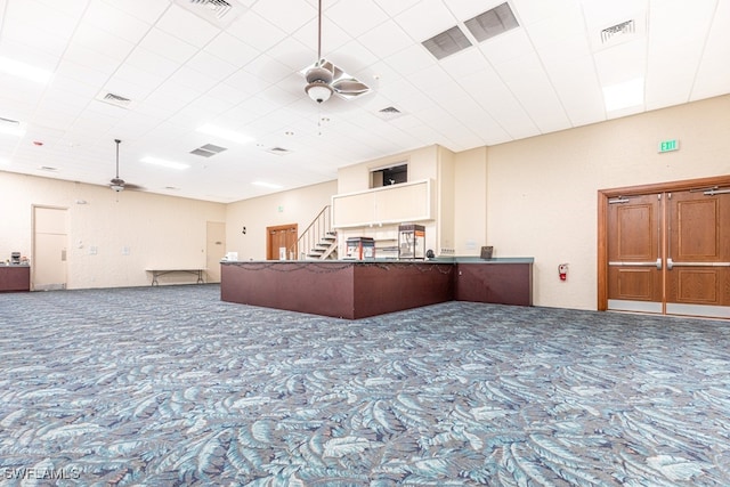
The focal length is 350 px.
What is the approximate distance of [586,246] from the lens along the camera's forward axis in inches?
267

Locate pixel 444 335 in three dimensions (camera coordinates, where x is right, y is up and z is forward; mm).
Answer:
(949, -1106, 4188)

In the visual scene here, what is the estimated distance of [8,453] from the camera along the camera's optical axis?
5.29 ft

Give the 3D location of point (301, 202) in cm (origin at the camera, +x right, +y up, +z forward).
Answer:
(-233, 151, 1286)

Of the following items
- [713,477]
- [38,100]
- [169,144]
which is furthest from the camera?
[169,144]

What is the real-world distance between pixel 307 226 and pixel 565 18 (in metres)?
9.86

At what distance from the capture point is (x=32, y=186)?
10.8 meters

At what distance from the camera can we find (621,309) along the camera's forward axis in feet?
21.4

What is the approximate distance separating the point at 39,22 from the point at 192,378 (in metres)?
4.52

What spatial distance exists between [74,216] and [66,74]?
28.0 feet

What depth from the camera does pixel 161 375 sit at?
272cm

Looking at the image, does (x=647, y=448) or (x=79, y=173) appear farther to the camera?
(x=79, y=173)

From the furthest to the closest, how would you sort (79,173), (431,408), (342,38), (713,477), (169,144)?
(79,173) > (169,144) > (342,38) > (431,408) > (713,477)

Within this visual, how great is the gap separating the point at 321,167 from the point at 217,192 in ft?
17.9

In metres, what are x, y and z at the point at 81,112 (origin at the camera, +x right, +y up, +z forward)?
(-5.16, 2.39, 6.37)

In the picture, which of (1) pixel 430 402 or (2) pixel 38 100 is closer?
(1) pixel 430 402

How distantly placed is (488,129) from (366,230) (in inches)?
153

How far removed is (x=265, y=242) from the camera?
14.0 m

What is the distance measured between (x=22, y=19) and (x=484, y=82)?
5.92 m

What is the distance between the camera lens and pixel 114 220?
12555mm

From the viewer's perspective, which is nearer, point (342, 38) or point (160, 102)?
point (342, 38)

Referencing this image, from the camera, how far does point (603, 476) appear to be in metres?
1.50

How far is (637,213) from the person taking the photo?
253 inches
